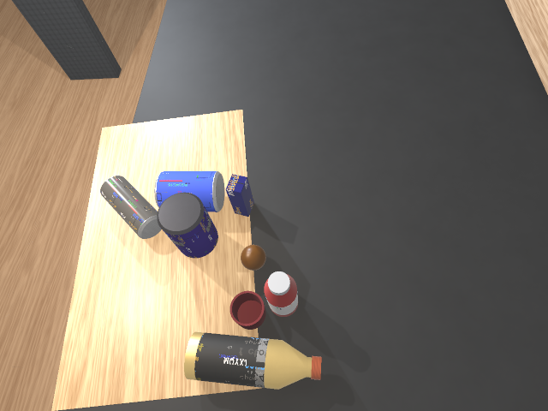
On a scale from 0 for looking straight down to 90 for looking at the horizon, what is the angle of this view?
about 29°

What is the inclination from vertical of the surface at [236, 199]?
about 0°

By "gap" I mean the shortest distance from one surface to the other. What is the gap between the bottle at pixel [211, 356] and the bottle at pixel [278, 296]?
about 0.04 meters

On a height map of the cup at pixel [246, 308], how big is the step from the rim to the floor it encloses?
about 0.04 meters

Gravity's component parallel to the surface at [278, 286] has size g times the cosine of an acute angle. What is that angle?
about 90°

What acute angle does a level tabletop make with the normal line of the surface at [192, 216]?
about 90°

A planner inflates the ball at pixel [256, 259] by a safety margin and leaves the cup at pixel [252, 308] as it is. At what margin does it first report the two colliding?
about 0.04 meters

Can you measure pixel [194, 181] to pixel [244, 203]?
about 0.09 meters

